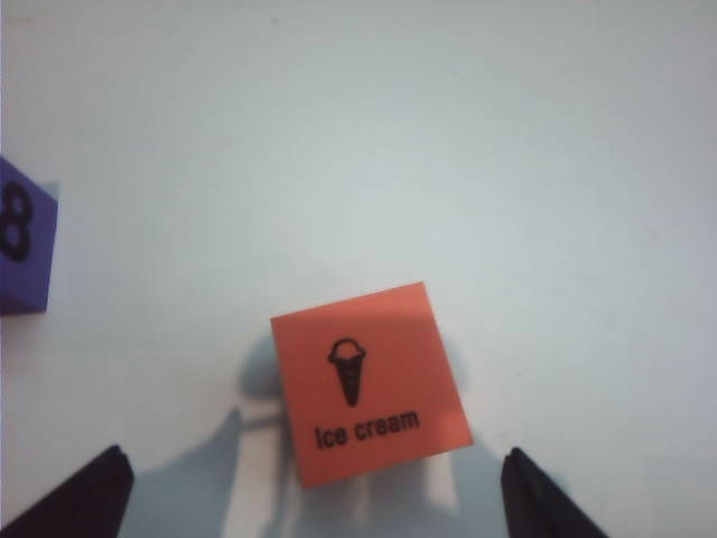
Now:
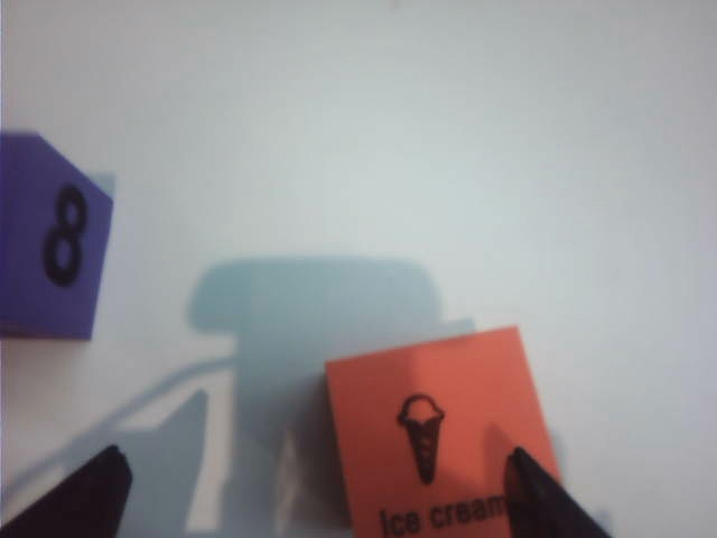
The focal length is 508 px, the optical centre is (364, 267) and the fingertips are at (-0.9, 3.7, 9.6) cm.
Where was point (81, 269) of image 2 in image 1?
[31, 251]
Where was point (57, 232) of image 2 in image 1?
[6, 218]
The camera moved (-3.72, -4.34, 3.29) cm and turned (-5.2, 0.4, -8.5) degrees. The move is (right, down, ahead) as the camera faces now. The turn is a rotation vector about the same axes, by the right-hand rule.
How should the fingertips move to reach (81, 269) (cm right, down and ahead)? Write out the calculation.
In image 1: (31, 251)
Lens distortion: small
With the camera's turn undone = (31, 251) rotated by (5.2, -0.4, 8.5) degrees = (32, 154)
Parallax in y = 154 - 269 = -115 px
Pixels from centre = 154 - 267 = -113 px
Depth = (focal length * move down - pixels from centre * move ahead) / parallax = (508 * (-4.34) - (-113) * 3.29) / (-115) = (-2204.72 - (-371.77)) / (-115) = -1832.95 / (-115) = 15.9 cm
Right of the camera = (x - centre x) * depth / focal length = (81 - 364) * 15.9 / 508 = -8.9 cm
Down from the camera = (y - centre y) * depth / focal length = (269 - 267) * 15.9 / 508 = 0.1 cm
Offset = (right, down, depth) - fingertips = (-8.9, 0.1, 15.9) - (-0.9, 3.7, 9.6) = (-8.0, -3.6, 6.3) cm
Would the fingertips close on that exact spot? no
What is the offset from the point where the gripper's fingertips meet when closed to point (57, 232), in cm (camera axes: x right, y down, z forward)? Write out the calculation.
In image 1: (6, 218)
Lens distortion: small
With the camera's turn undone = (6, 218) rotated by (5.2, -0.4, 8.5) degrees = (9, 117)
Parallax in y = 117 - 232 = -115 px
Pixels from centre = 117 - 267 = -150 px
Depth = (focal length * move down - pixels from centre * move ahead) / parallax = (508 * (-4.34) - (-150) * 3.29) / (-115) = (-2204.72 - (-493.5)) / (-115) = -1711.22 / (-115) = 14.9 cm
Right of the camera = (x - centre x) * depth / focal length = (57 - 364) * 14.9 / 508 = -9.0 cm
Down from the camera = (y - centre y) * depth / focal length = (232 - 267) * 14.9 / 508 = -1.0 cm
Offset = (right, down, depth) - fingertips = (-9.0, -1.0, 14.9) - (-0.9, 3.7, 9.6) = (-8.1, -4.7, 5.3) cm
Would the fingertips close on that exact spot? no
